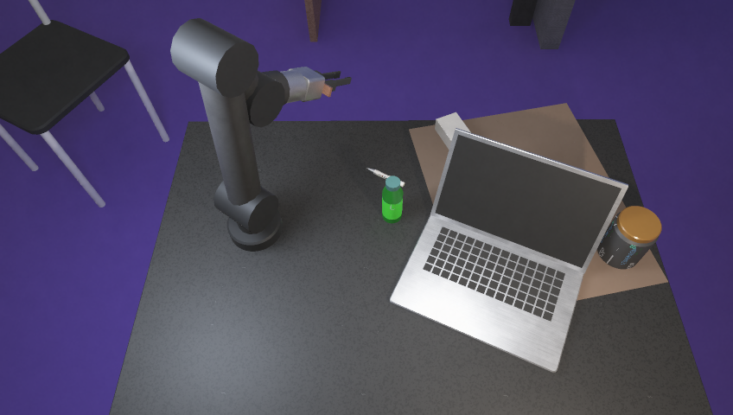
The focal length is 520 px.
[INFO] camera range to the spot at (530,239): 1068 mm
[INFO] the jar located at (629,237) distance from lens: 982 mm
[INFO] depth of the bottle located at (391,200): 1070 mm
[INFO] the laptop located at (507,247) distance to camera: 1090 mm
[INFO] the spot at (187,72) depth: 782 mm
[INFO] the spot at (557,360) z-depth: 958 mm
